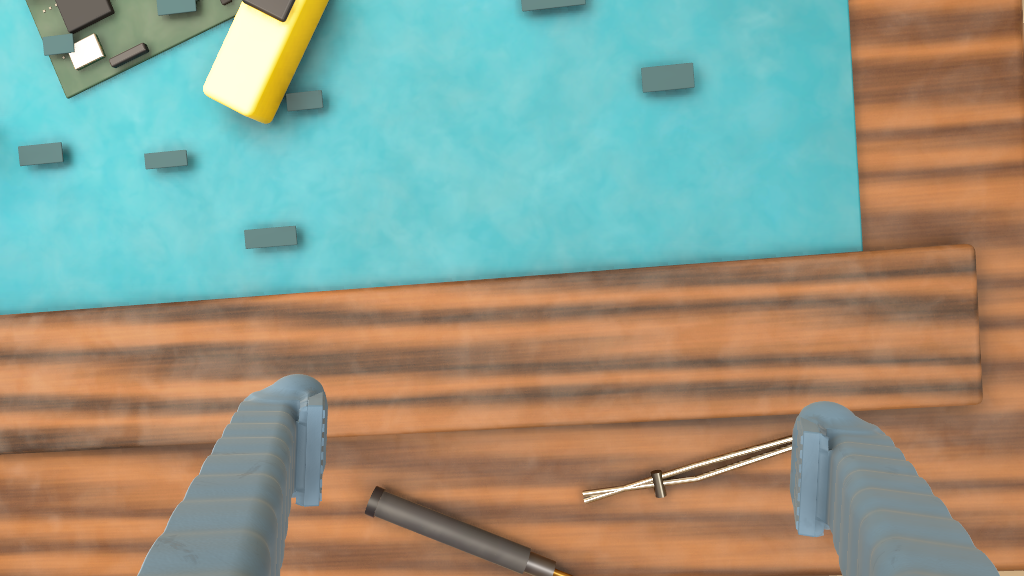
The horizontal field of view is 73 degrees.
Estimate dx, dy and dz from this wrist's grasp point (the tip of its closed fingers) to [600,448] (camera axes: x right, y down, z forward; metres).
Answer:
(0.076, 0.106, 0.448)

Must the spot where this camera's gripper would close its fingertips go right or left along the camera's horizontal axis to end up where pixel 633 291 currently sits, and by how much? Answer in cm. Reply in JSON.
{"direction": "right", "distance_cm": 10.6}

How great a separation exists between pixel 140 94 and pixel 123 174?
0.09 metres

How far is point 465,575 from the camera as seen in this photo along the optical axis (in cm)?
76.5

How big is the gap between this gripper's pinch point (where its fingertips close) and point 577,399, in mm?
432

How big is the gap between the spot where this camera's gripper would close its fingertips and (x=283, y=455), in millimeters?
125

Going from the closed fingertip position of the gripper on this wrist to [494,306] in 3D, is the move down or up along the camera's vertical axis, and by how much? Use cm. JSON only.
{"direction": "up", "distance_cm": 4.6}

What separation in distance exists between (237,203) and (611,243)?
0.41 m

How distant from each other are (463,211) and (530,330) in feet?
0.48

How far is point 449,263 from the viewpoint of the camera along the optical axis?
0.75 m

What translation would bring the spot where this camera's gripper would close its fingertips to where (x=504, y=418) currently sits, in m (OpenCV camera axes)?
(-0.026, 0.071, 0.435)

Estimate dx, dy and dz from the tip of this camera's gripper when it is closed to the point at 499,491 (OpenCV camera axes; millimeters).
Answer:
(-32, 155, 462)

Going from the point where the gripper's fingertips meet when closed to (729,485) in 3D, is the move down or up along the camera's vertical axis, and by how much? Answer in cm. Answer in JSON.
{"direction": "down", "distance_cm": 14.2}

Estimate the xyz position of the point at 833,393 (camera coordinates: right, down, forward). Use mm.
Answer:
(321, 105, 695)

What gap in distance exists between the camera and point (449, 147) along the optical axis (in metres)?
0.74

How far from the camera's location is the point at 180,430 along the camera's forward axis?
0.77 m

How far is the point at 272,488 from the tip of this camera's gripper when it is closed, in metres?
0.15

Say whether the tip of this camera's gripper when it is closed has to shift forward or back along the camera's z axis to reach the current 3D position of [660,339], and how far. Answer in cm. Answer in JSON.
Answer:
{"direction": "forward", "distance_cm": 41.5}

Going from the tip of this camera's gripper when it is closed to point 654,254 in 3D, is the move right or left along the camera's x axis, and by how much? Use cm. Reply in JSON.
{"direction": "right", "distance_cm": 12.9}

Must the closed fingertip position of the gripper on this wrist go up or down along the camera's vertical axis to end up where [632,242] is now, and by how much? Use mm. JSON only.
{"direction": "up", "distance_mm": 113}
